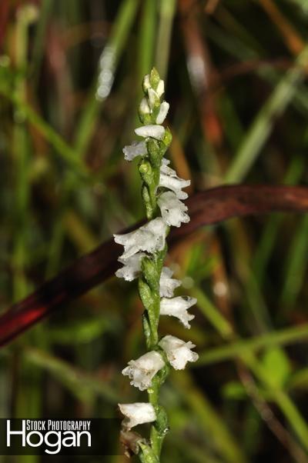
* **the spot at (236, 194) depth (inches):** 8.8
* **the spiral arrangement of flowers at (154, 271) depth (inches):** 7.3
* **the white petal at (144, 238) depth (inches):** 7.1
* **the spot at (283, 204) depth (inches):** 8.9
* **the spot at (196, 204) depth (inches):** 8.7
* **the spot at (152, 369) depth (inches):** 7.2
